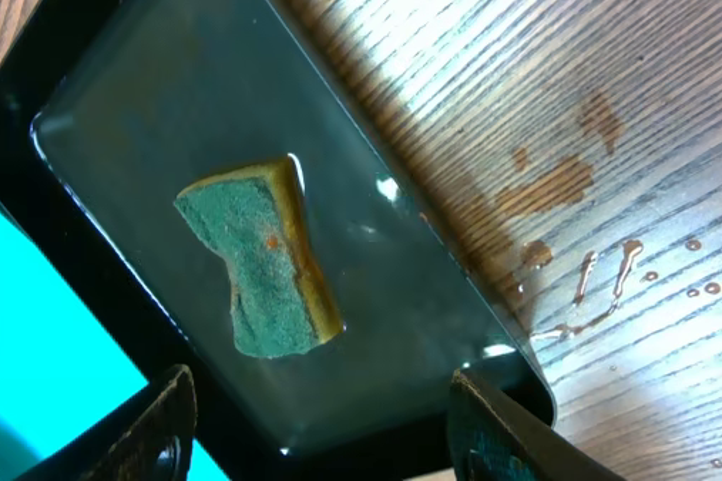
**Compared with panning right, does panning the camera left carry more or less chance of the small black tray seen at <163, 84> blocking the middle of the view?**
more

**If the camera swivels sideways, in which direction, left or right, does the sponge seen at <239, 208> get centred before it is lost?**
left

